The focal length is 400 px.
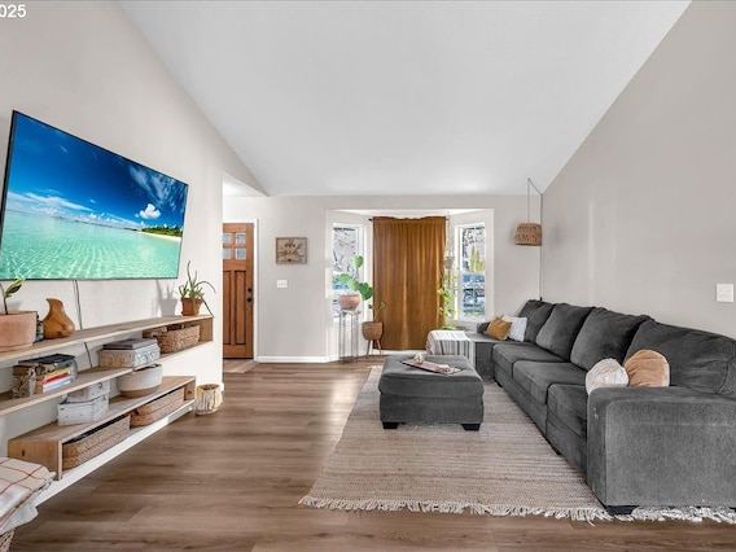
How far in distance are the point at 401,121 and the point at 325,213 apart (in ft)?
6.88

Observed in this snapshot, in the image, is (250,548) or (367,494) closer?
(250,548)

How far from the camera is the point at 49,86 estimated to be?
241 cm

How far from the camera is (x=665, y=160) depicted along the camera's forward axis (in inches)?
121

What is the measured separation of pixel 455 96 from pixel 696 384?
9.65ft

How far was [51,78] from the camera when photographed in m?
2.42

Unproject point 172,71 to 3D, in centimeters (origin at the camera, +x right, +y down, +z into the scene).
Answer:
(-168, -176, 354)

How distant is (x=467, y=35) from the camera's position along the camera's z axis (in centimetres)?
312

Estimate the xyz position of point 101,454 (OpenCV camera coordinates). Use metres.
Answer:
(-1.66, 1.11, 2.58)

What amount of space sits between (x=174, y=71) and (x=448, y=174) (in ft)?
10.4

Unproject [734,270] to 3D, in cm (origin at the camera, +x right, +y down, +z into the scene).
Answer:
(227, -4, 242)

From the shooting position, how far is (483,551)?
1867mm

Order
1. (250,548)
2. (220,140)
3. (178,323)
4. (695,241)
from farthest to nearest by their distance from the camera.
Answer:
(220,140)
(178,323)
(695,241)
(250,548)

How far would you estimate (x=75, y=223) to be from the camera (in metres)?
2.47

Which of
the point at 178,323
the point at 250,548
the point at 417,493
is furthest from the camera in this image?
the point at 178,323

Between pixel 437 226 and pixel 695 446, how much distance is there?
4.55m

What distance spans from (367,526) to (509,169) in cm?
432

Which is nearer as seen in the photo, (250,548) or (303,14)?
(250,548)

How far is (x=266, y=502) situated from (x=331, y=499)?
1.19 ft

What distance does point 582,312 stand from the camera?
400cm

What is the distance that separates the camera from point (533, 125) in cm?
415

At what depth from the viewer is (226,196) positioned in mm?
5844

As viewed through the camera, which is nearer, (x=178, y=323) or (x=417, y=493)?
(x=417, y=493)
